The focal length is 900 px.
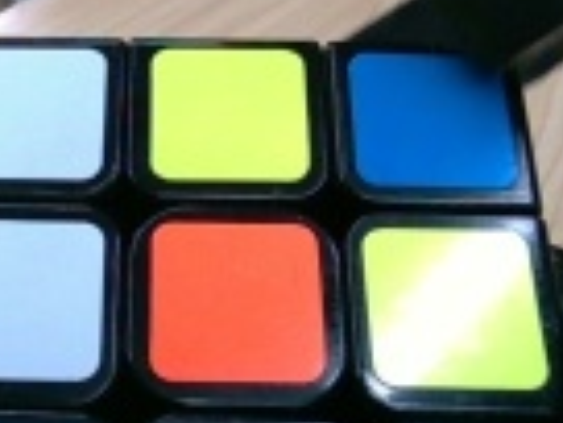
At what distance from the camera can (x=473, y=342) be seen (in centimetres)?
9.0

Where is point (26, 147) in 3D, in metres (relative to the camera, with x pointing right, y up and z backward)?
(-0.027, 0.007, -0.092)

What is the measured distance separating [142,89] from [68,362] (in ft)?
0.10

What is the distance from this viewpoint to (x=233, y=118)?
9.7 centimetres

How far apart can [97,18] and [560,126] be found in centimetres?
29.9

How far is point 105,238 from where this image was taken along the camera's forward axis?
0.09 m

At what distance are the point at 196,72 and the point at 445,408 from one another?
0.04 meters

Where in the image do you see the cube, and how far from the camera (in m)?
(242,346), 0.087 m

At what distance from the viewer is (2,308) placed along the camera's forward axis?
8.4 cm

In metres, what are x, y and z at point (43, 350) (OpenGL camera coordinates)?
(-0.023, -0.013, -0.084)

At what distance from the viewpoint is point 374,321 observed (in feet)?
0.29

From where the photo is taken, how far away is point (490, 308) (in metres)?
0.09

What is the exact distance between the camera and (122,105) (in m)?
0.10

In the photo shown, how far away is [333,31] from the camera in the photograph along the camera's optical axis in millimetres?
497

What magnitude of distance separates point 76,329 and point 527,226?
4.7cm
